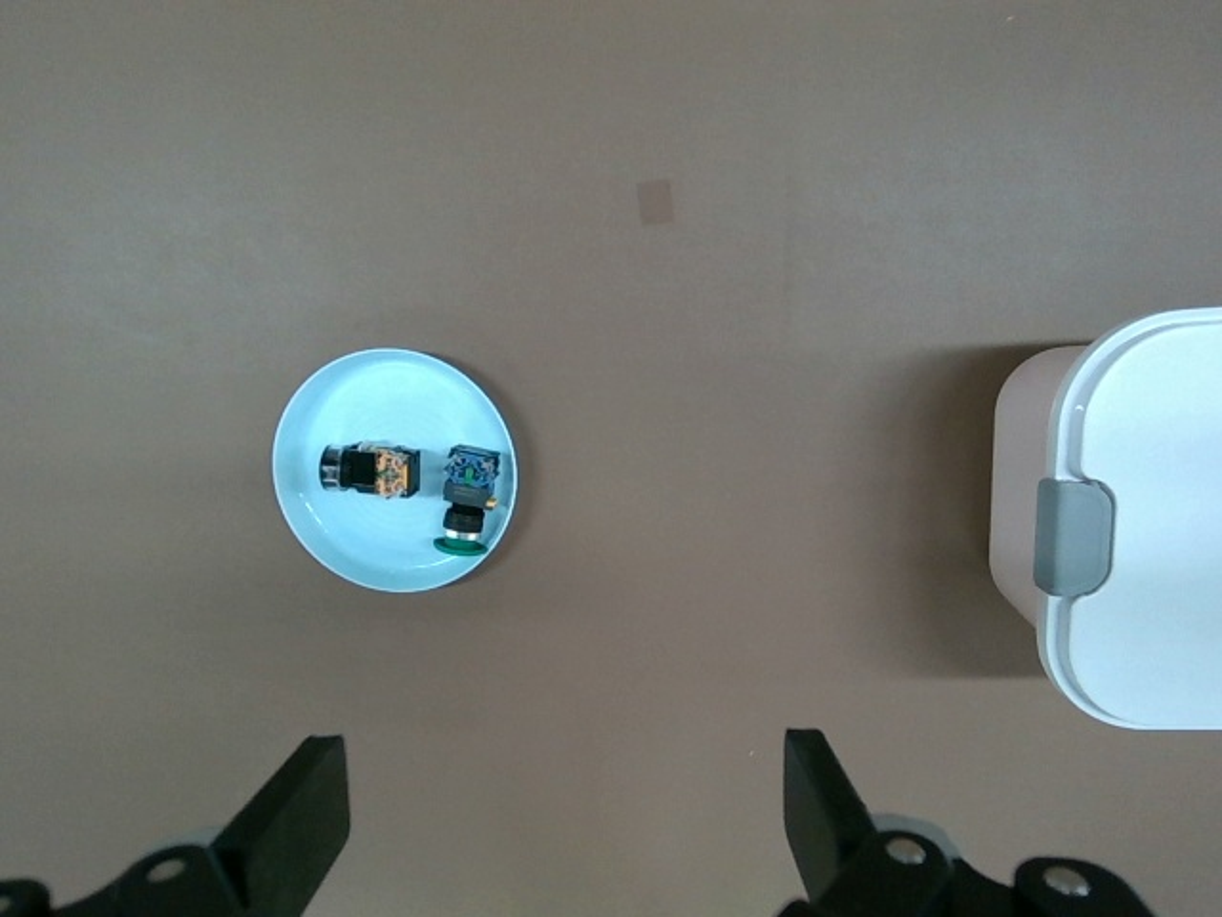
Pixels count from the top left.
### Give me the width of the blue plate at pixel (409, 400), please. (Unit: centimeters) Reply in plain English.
Width-wise, the blue plate at pixel (409, 400) comes in at 18 centimeters.

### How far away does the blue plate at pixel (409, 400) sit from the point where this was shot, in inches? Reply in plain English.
The depth of the blue plate at pixel (409, 400) is 22 inches.

